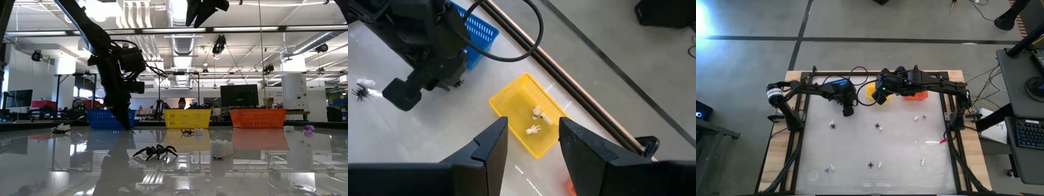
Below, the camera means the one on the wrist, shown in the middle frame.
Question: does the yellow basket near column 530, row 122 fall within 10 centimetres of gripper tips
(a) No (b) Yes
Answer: (a)

